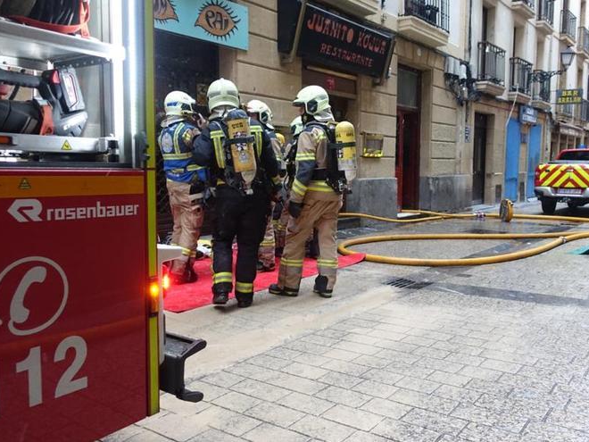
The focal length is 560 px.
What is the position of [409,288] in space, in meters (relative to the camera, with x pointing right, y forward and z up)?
(1.20, 5.79, -0.71)

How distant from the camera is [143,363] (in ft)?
7.36

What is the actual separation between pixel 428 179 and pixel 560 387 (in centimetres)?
1082

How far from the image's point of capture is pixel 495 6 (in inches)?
650

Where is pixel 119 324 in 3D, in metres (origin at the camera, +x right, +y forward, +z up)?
(-0.66, 2.13, -0.39)

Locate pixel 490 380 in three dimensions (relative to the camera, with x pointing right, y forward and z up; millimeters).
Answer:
(1182, 3326, -964)

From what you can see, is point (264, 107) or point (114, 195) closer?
point (114, 195)

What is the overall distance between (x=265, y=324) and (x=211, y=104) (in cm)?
193

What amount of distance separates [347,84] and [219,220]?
6749 mm

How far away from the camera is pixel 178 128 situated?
5.38 m

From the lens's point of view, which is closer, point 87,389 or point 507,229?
point 87,389

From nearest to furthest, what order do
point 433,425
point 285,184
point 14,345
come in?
point 14,345
point 433,425
point 285,184

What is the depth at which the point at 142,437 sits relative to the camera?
2703 millimetres

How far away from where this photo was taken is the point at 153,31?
7.28 feet

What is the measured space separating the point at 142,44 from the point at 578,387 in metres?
2.99

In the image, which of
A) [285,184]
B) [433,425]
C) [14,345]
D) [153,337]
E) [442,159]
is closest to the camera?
[14,345]

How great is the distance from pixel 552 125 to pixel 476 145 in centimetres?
801

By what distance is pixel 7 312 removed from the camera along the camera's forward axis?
178cm

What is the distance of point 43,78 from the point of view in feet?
7.68

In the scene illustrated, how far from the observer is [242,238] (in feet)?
16.1

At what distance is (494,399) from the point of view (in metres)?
3.06

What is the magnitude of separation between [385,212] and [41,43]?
10.0 metres

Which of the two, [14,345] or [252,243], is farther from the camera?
[252,243]
